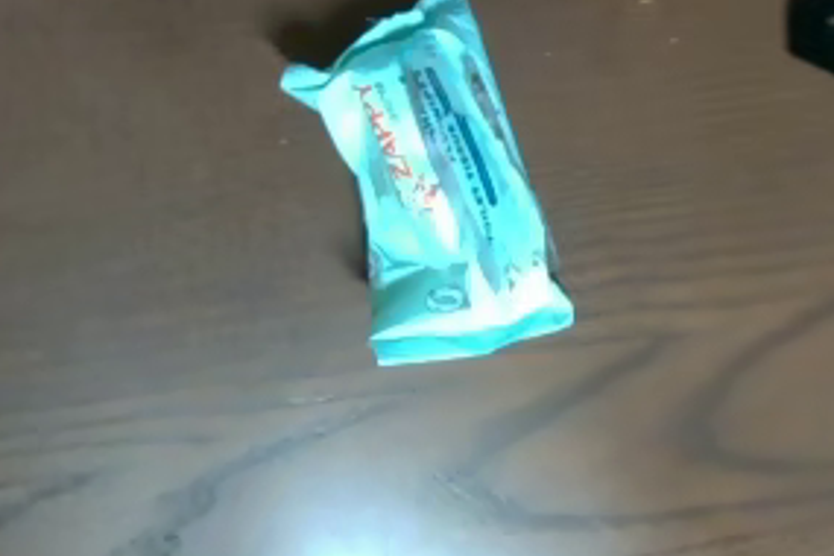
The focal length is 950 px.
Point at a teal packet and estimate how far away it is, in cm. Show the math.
Location: (405, 98)
Opposite edges: (371, 31), (481, 355)
Size in pixels = √((481 − 371)² + (355 − 31)²) = 342 px
Physical size ≈ 11.3 cm
Distance = focal length × physical size ÷ size in pixels = 950 × 11.3 ÷ 342 = 31.4 cm
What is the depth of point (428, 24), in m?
0.32
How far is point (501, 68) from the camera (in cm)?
34.9
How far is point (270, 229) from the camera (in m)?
0.33
